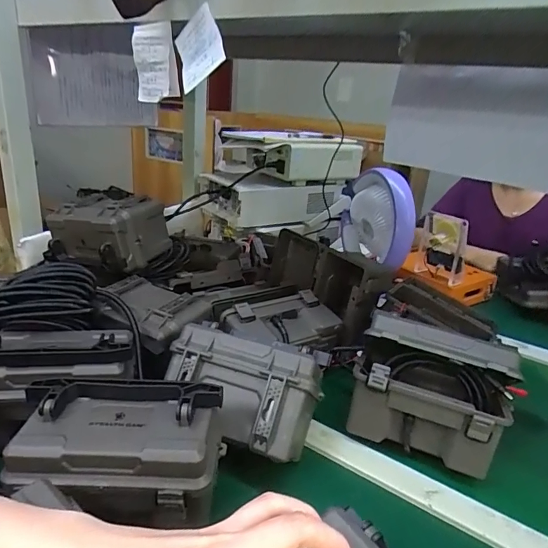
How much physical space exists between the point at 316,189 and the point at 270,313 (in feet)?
1.679

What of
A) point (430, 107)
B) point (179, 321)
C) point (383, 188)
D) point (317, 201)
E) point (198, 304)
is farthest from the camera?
point (317, 201)

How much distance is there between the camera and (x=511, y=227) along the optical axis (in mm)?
1147

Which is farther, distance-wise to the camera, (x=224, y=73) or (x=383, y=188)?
(x=224, y=73)

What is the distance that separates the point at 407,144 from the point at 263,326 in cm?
43.7

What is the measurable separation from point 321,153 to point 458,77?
0.372 meters

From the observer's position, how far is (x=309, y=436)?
52.4cm

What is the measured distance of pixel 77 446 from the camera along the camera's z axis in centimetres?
34.9

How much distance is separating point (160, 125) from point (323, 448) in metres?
2.116

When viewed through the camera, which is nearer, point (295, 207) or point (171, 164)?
point (295, 207)

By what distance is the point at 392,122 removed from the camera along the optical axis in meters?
0.752

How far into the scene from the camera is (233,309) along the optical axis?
61.4 cm

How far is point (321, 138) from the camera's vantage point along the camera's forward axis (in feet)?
3.402

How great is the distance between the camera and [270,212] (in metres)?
1.030

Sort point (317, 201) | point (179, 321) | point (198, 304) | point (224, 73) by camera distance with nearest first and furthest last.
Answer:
point (179, 321) < point (198, 304) < point (317, 201) < point (224, 73)

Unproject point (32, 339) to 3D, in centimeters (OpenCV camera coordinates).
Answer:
(-27.8, 7.6, 49.3)

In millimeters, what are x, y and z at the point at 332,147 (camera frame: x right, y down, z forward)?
(136, -297, 1002)

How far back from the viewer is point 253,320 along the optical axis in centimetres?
60.2

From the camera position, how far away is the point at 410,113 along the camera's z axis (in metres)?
0.734

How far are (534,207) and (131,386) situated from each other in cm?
110.0

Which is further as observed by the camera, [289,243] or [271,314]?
[289,243]

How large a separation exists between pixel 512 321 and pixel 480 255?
0.224 m

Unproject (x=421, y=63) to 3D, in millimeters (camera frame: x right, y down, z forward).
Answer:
(253, -362, 734)
